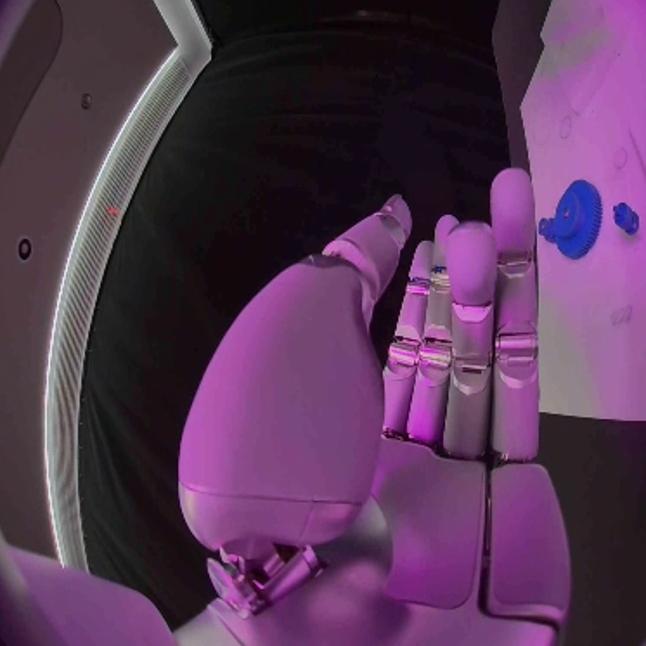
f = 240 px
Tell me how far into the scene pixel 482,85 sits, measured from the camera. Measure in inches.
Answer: 25.4
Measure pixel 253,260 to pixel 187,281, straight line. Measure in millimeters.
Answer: 292
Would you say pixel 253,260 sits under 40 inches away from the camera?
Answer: yes
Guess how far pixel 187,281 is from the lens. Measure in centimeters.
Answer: 80.4
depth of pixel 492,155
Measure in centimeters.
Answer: 59.1
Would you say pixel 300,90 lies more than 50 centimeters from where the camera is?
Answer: yes
